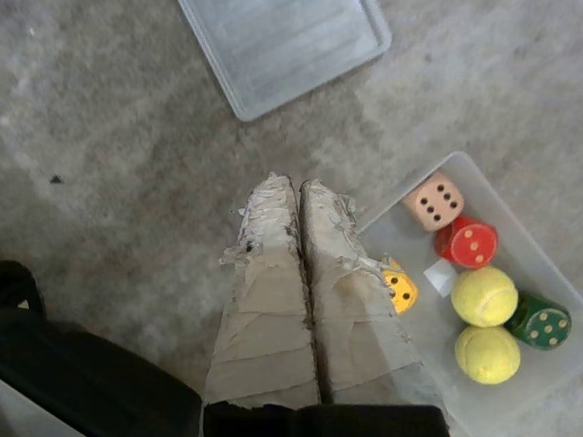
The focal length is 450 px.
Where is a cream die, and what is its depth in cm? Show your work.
Pixel: (434, 201)
Edge pixels: (416, 218), (457, 186)
Apparent size = sqrt((457 - 416)**2 + (218 - 186)**2) = 52 px
Real size ~ 5.1 cm
Depth = focal length * real size / apparent size = 450 * 5.1 / 52 = 44.1 cm
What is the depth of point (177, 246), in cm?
52.1
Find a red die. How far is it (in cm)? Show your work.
Pixel: (467, 243)
Edge pixels: (438, 231), (495, 254)
Apparent size = sqrt((495 - 438)**2 + (254 - 231)**2) = 61 px
Real size ~ 6.1 cm
Depth = focal length * real size / apparent size = 450 * 6.1 / 61 = 45.0 cm
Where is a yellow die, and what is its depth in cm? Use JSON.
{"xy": [402, 290], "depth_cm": 46.4}
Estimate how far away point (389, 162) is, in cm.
49.1
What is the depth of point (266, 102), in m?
0.483
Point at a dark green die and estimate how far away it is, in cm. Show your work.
Pixel: (540, 321)
Edge pixels: (529, 345), (550, 300)
Apparent size = sqrt((550 - 529)**2 + (345 - 300)**2) = 50 px
Real size ~ 5.2 cm
Depth = focal length * real size / apparent size = 450 * 5.2 / 50 = 46.8 cm
